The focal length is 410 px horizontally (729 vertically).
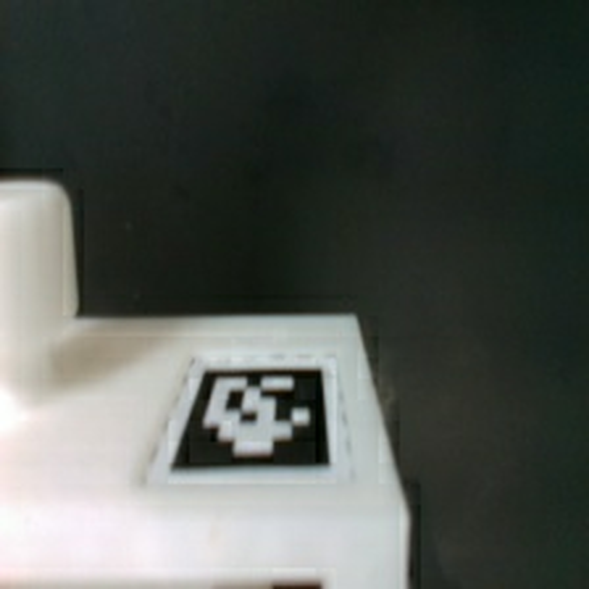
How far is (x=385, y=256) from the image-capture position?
0.446 ft

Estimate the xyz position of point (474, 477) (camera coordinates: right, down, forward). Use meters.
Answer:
(0.065, 0.039, 0.154)

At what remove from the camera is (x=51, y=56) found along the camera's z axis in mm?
123

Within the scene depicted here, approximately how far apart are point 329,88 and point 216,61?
0.034 metres

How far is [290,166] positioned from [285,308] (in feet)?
0.089

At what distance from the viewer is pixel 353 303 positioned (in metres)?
0.139

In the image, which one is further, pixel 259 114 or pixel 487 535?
pixel 487 535

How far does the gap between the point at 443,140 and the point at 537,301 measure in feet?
0.152

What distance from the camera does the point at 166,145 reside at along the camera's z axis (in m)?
0.128

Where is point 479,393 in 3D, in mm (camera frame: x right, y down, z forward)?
(64, 20, 146)

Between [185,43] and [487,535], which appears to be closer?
[185,43]

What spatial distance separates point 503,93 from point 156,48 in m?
0.103

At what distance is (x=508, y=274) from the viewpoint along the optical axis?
0.137 m

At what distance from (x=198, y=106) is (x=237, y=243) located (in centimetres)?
2.7

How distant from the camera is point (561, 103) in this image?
126mm

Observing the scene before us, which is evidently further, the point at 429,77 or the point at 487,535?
the point at 487,535

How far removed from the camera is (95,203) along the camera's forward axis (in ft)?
0.434

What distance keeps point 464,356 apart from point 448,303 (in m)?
0.013

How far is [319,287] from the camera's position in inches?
5.44

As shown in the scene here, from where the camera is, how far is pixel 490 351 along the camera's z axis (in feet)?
0.469

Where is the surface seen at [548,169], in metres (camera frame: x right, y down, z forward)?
(0.078, -0.021, 0.130)
